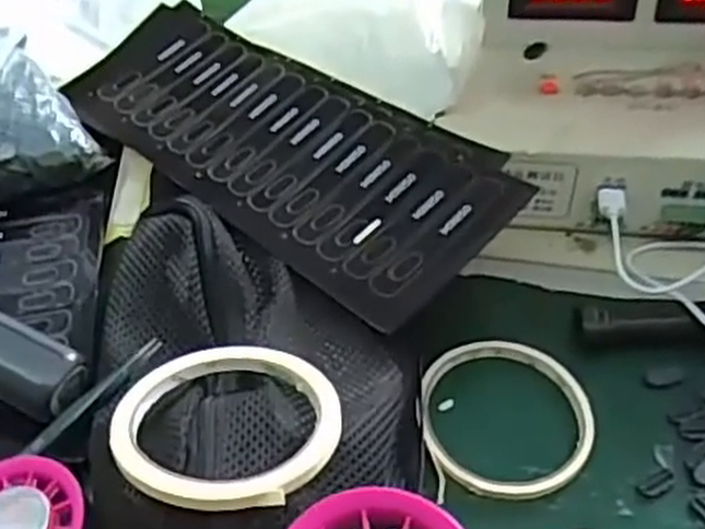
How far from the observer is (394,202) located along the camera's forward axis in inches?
18.67

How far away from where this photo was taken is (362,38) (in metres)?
0.551

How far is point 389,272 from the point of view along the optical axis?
0.443 meters

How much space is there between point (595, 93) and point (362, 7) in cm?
15.7

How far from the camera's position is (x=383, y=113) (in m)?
0.519

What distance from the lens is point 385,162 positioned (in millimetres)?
493

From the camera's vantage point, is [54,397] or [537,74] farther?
[537,74]

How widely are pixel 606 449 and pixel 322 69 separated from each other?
0.284 meters

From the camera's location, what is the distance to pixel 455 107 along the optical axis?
1.689ft

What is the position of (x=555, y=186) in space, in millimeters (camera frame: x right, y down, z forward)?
(116, -45, 506)

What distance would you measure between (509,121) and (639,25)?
125mm

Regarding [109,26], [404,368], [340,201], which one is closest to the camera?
[404,368]

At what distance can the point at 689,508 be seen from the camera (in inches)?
15.96

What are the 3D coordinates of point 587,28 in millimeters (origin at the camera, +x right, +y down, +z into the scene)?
(150, -151, 567)

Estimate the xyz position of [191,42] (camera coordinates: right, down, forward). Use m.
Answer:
(-0.111, -0.154, 0.593)

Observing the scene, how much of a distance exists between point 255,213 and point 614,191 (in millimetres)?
203

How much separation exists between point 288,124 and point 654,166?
0.212m

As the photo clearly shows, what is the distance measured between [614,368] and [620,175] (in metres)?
0.113

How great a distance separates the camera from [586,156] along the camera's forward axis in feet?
1.620

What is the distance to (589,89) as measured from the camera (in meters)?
0.535

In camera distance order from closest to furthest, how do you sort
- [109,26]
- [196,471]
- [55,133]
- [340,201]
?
[196,471] < [340,201] < [55,133] < [109,26]

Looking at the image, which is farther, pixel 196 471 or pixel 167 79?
pixel 167 79
